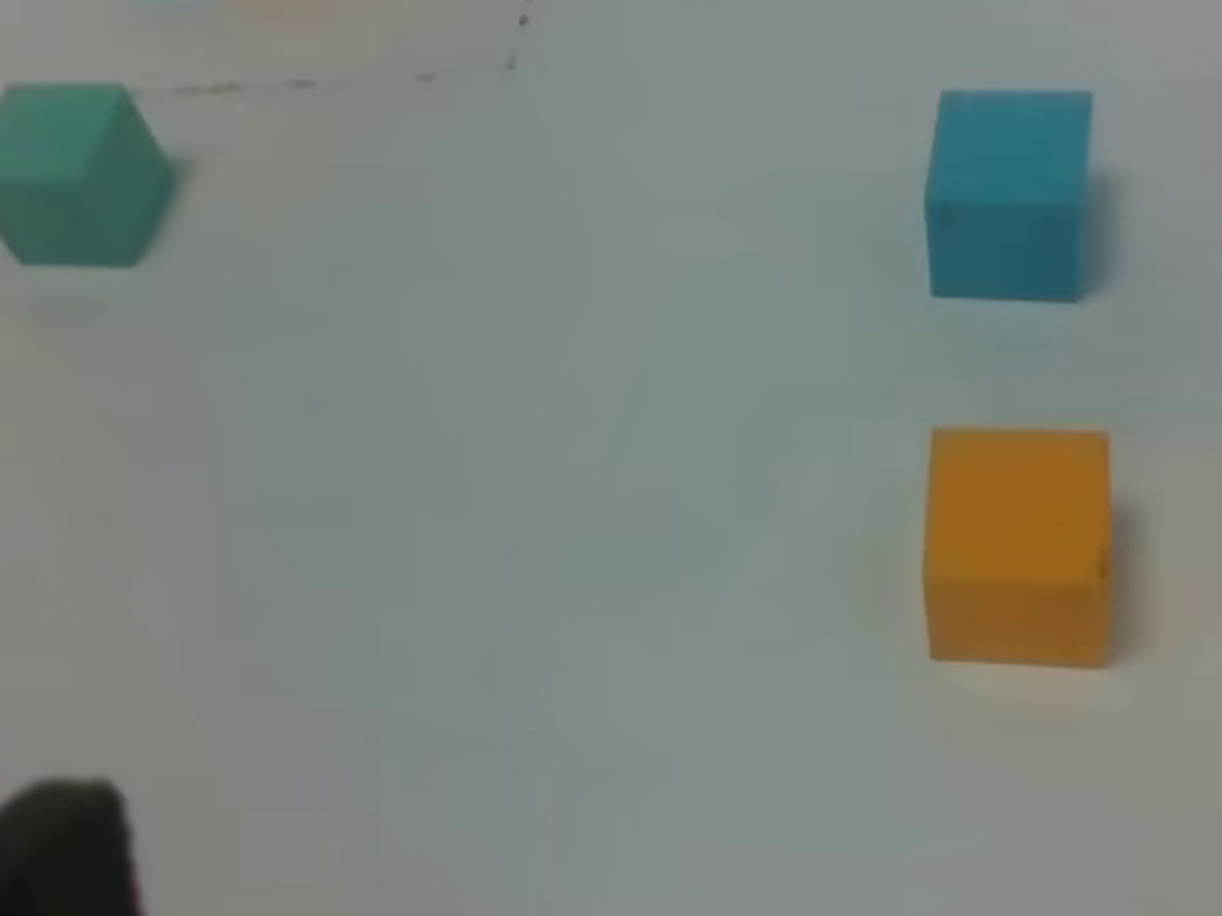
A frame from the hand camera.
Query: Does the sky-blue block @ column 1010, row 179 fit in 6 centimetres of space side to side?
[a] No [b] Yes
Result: [b]
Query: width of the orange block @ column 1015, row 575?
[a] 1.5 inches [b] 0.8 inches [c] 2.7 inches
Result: [a]
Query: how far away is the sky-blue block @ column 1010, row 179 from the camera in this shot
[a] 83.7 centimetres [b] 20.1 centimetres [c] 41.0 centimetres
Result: [c]
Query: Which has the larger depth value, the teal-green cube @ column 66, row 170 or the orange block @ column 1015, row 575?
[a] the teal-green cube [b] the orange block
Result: [a]
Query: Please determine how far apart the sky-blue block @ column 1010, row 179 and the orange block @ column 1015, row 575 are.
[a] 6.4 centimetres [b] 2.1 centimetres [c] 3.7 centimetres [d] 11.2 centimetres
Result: [d]
